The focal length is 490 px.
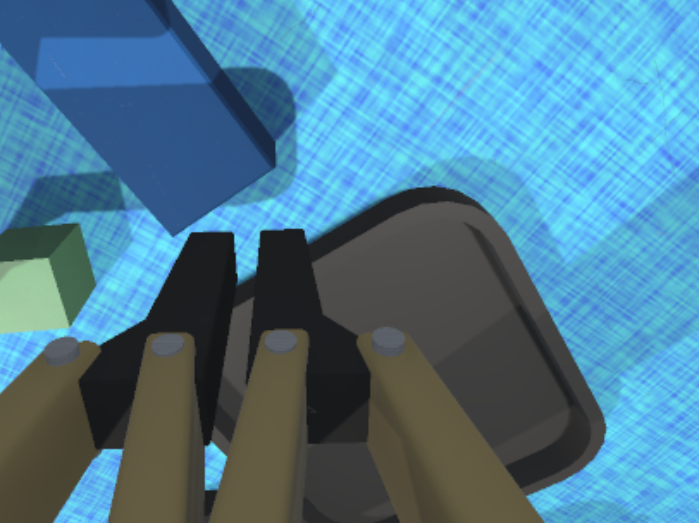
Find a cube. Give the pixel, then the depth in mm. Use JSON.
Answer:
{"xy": [33, 277], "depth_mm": 196}

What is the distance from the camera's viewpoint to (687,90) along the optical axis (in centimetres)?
23.6

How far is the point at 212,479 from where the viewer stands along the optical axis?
31.8 centimetres

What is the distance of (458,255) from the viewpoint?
0.848 feet

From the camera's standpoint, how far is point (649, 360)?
314 mm

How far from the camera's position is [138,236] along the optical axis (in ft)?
0.759

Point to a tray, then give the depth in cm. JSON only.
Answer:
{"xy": [458, 338], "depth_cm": 28.4}

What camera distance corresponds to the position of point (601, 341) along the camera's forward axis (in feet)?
0.992

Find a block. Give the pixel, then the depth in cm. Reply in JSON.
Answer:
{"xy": [131, 76], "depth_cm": 16.0}
